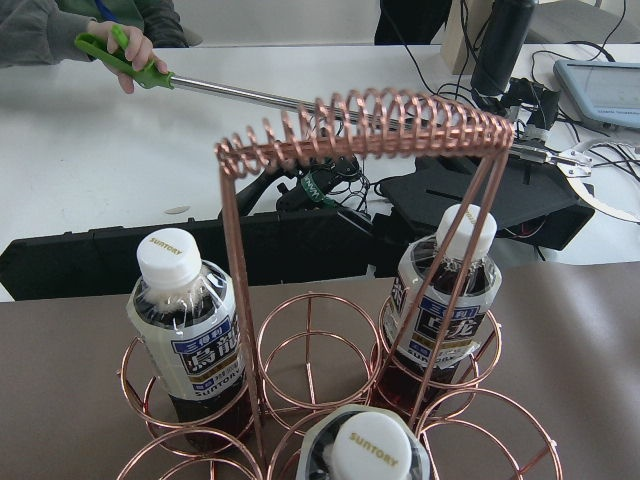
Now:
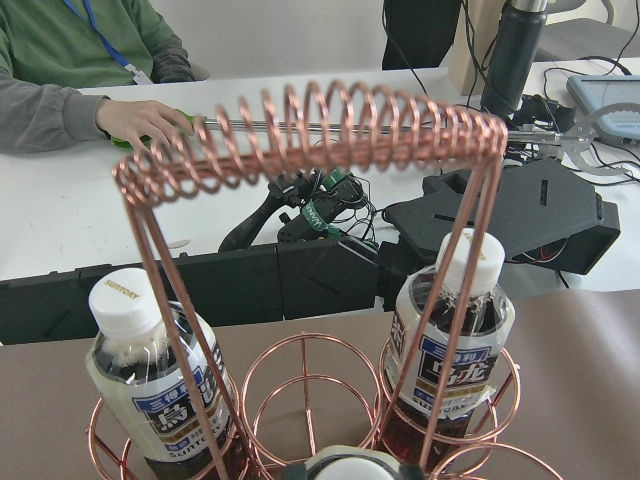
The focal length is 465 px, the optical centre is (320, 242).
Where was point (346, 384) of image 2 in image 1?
[345, 340]
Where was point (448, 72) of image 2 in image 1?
[440, 50]
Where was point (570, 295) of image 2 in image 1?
[546, 267]
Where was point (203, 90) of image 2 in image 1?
[202, 57]
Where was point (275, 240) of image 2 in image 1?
[274, 209]
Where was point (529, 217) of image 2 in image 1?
[513, 195]
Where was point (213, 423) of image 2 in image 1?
[234, 367]
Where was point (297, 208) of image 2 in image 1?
[295, 179]
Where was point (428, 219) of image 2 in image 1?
[420, 194]
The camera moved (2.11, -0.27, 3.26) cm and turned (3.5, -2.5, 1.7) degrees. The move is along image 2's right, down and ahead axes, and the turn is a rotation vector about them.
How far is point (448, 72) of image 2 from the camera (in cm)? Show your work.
Same point in image 1: (440, 50)
Lens distortion: small
Without the rotation = (440, 50) rotated by (-3.5, 2.5, -1.7) degrees = (454, 77)
Shift in x = 454 - 448 = 6 px, too small to triangulate
Estimated depth: about 96.3 cm
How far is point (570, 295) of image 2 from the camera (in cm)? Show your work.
Same point in image 1: (546, 267)
Lens distortion: small
Without the rotation = (546, 267) rotated by (-3.5, 2.5, -1.7) degrees = (574, 289)
Shift in y = 289 - 295 = -6 px, too small to triangulate
Estimated depth: about 45.0 cm
